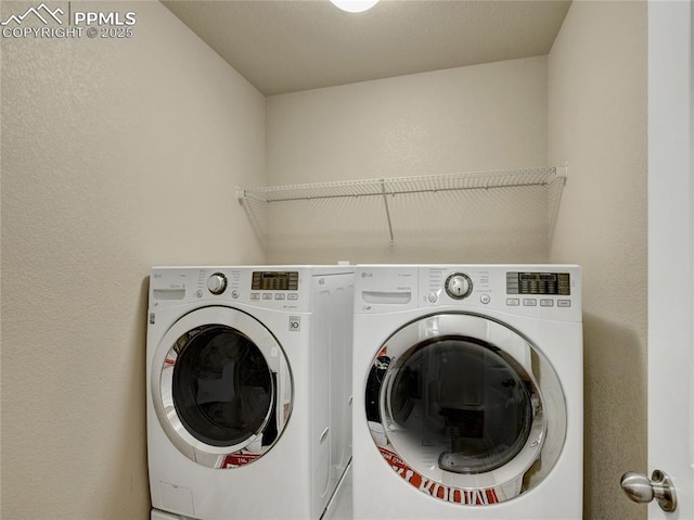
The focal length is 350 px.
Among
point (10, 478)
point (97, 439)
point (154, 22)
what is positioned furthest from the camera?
point (154, 22)

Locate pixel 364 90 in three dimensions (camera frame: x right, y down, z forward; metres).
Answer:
(0.12, -1.09, 2.26)

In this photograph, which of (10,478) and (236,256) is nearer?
(10,478)

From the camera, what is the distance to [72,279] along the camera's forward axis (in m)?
1.18

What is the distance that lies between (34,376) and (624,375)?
1796mm

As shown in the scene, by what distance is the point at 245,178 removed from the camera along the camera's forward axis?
2.21 m

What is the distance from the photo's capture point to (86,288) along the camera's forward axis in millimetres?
1221

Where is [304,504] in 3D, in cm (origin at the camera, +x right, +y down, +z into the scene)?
(-15, 86, 123)

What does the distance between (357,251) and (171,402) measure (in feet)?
4.34

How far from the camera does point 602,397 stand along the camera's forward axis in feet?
4.02

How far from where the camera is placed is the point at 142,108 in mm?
1472

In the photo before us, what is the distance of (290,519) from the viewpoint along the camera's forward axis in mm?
1237

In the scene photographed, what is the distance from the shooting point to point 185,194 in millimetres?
1709

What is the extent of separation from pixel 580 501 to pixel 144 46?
2296mm

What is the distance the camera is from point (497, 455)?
114 centimetres

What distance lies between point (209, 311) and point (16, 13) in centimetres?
108

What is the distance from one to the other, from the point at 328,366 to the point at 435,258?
1.04 meters

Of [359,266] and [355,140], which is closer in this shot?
[359,266]

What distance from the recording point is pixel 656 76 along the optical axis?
0.57m

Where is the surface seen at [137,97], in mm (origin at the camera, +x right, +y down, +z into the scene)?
(-868, -673, 1445)

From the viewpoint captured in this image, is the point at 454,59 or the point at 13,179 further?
the point at 454,59

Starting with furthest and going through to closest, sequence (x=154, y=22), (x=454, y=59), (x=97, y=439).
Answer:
(x=454, y=59) → (x=154, y=22) → (x=97, y=439)

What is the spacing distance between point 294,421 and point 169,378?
547 millimetres
